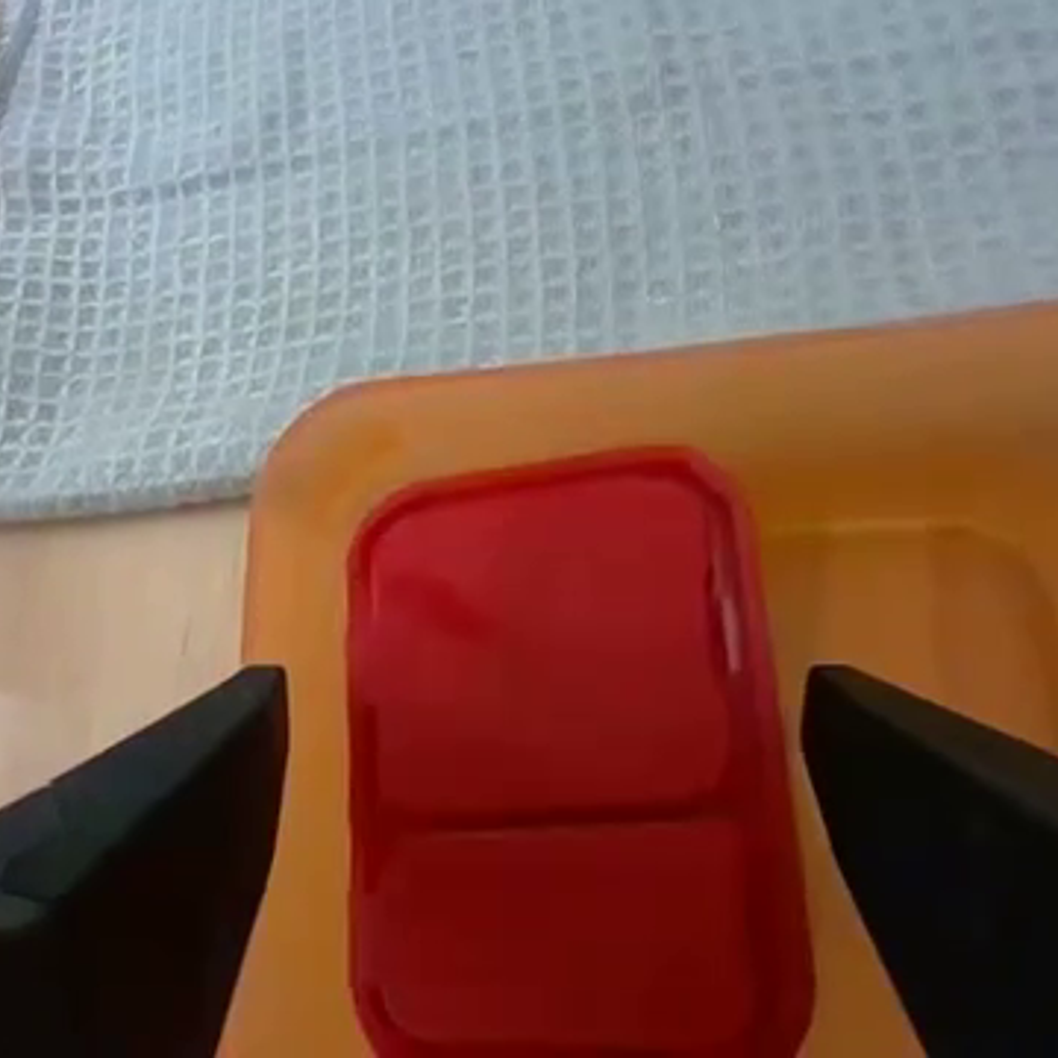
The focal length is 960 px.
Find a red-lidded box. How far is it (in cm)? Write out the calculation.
Location: (583, 915)
Opposite edges: (349, 760), (781, 752)
Size in pixels = √((781 − 349)² + (760 − 752)²) = 432 px
True size ≈ 4.6 cm
Distance = focal length × true size ÷ size in pixels = 960 × 4.6 ÷ 432 = 10.2 cm
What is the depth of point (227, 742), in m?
0.09
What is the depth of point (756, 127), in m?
0.20
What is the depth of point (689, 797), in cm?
9.5
